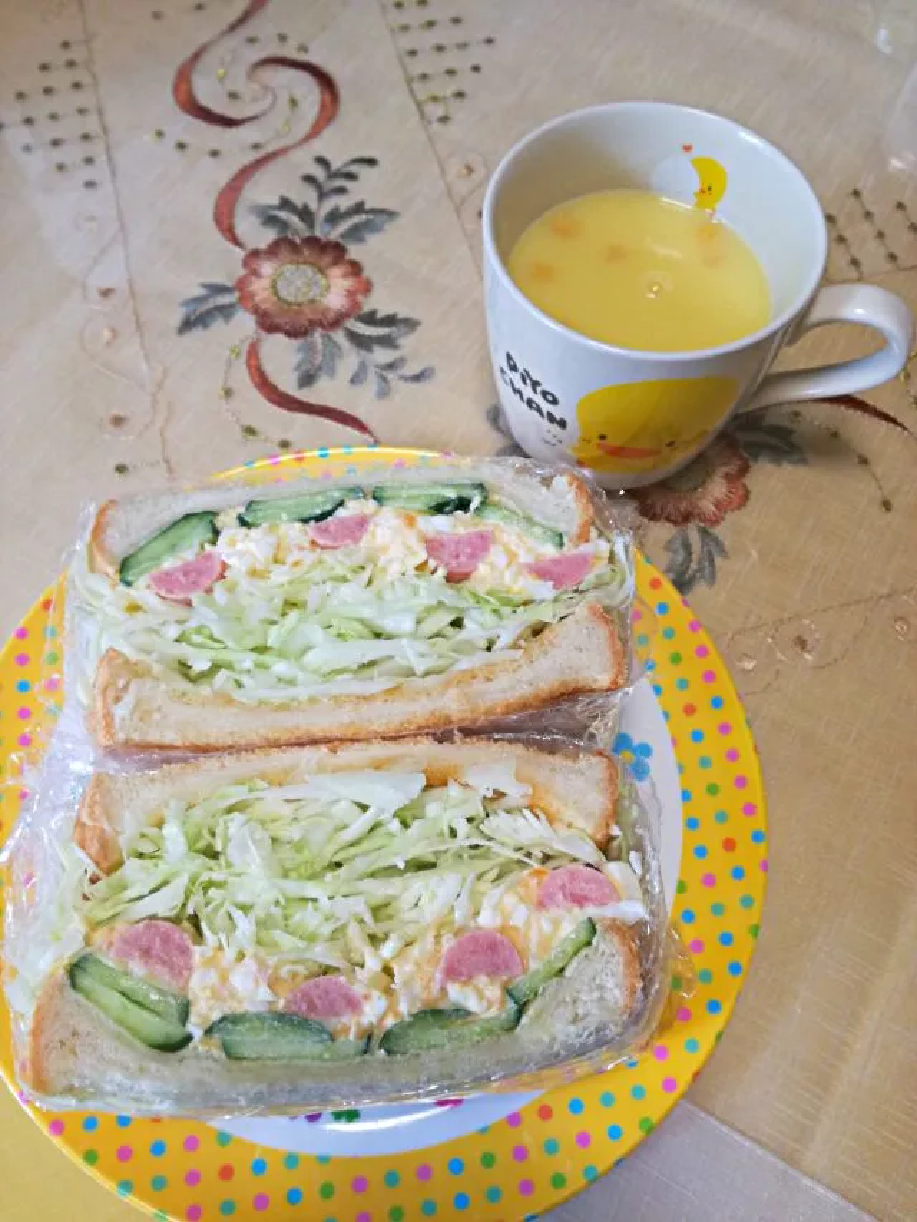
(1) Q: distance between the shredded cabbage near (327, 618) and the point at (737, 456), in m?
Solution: Approx. 0.116 meters
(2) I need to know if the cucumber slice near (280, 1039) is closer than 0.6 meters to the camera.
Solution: Yes
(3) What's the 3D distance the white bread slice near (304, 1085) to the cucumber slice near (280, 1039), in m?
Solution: Approx. 0.011 meters
